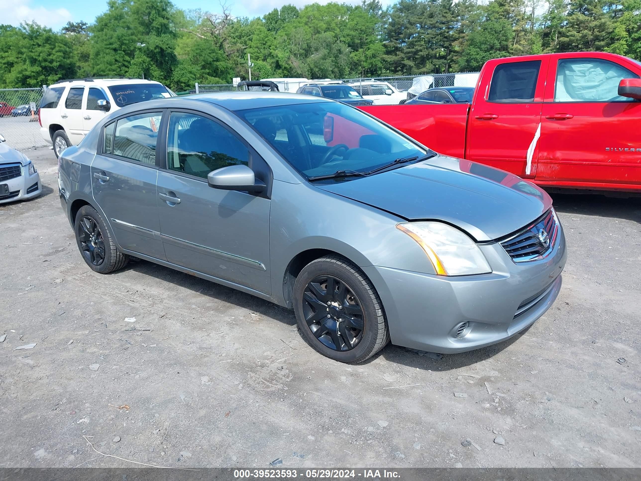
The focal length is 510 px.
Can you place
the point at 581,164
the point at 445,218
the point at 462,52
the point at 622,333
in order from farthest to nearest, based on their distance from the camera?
the point at 462,52 > the point at 581,164 > the point at 622,333 > the point at 445,218

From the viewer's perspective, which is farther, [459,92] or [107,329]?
[459,92]

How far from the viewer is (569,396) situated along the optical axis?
2.97 meters

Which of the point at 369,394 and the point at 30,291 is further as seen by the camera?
the point at 30,291

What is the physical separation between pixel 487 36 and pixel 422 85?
50.2m

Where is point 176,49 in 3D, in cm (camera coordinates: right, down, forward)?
(-1831, -2421, 6512)

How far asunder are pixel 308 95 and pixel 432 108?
3.00 m

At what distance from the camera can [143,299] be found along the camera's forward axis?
4.60 m

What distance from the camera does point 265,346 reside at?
370 centimetres

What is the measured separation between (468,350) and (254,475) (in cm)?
140

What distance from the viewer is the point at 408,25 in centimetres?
7638

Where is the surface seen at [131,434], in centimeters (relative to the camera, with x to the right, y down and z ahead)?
(-104, 107, 283)

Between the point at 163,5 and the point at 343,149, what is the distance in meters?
54.6

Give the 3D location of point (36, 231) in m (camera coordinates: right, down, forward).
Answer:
(-3.89, -0.13, 7.04)

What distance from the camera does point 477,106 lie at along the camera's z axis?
670 cm

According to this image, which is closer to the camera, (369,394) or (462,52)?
(369,394)

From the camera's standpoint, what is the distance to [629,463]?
2451mm

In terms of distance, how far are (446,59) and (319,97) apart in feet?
246

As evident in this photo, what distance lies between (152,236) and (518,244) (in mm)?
2916

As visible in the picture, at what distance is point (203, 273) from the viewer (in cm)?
413

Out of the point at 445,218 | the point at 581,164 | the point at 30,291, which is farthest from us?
the point at 581,164

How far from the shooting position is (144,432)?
2842mm

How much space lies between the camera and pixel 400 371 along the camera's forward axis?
3334 millimetres
